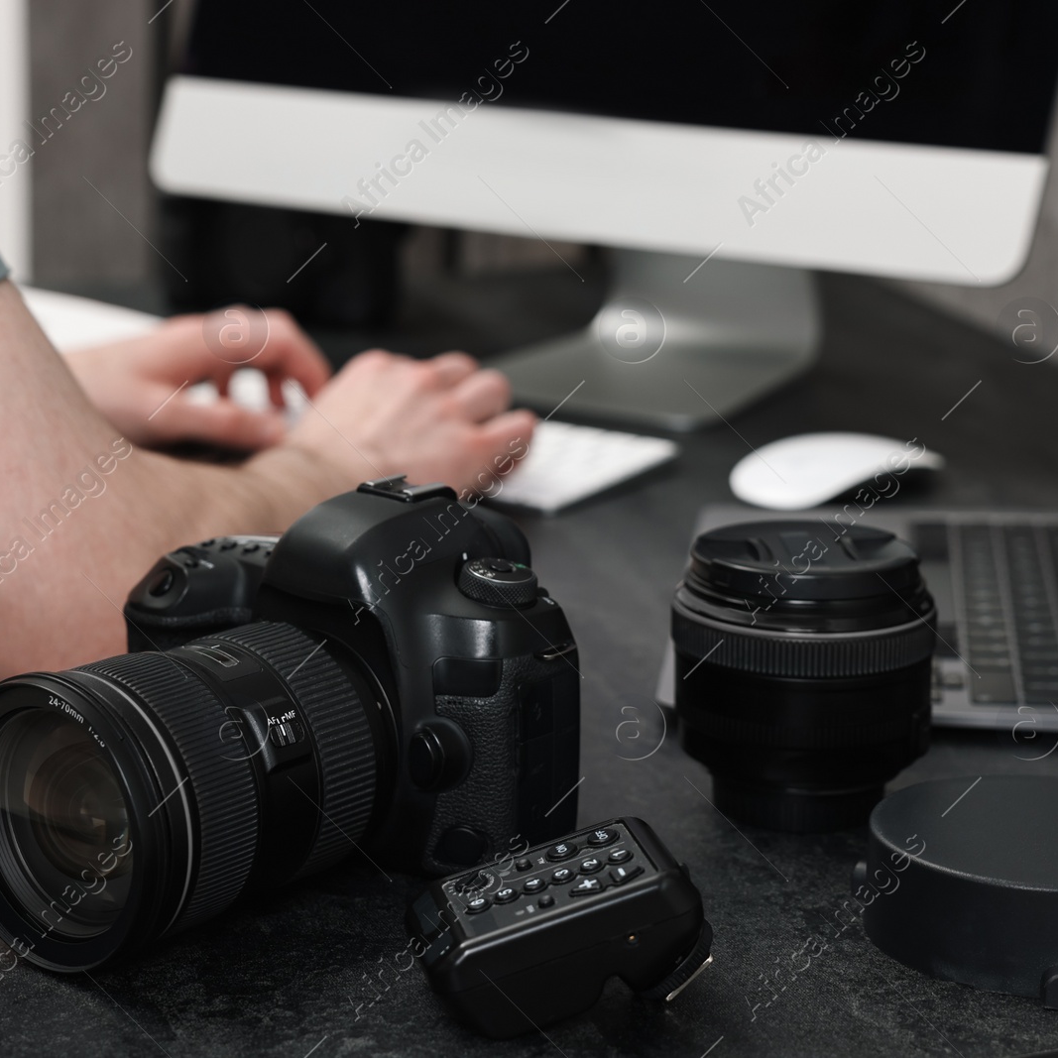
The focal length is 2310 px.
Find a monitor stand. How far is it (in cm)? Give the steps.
Pixel: (674, 343)
Opposite edges: (513, 384), (817, 308)
Size in pixels = sqrt((817 - 513)^2 + (384 - 308)^2) = 313 px
Real size ≈ 16.5 cm
Distance = focal length * real size / size in pixels = 2310 * 16.5 / 313 = 121.8 cm
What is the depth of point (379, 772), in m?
0.672
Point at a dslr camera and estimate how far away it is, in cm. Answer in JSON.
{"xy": [273, 730], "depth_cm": 64.4}
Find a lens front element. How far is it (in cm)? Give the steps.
Pixel: (56, 822)
Opposite edges: (22, 709), (90, 936)
Size in pixels = sqrt((90 - 22)^2 + (936 - 709)^2) = 237 px
Real size ≈ 6.6 cm
Distance = focal length * real size / size in pixels = 2310 * 6.6 / 237 = 64.3 cm
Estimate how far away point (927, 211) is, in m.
1.015
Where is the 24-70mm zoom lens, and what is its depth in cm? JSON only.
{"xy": [159, 788], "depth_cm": 60.7}
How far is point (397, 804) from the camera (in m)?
0.681
